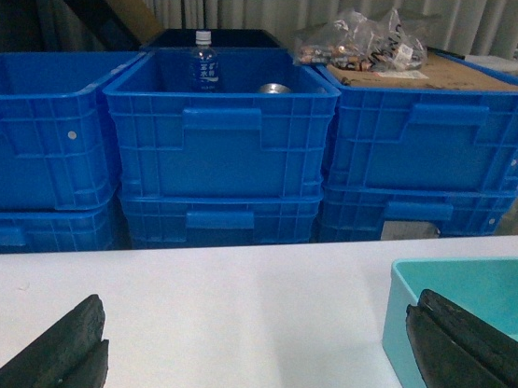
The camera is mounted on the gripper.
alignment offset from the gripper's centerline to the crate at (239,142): 1.0 centimeters to the right; 11.1 centimeters down
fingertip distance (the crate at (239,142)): 44.1 centimeters
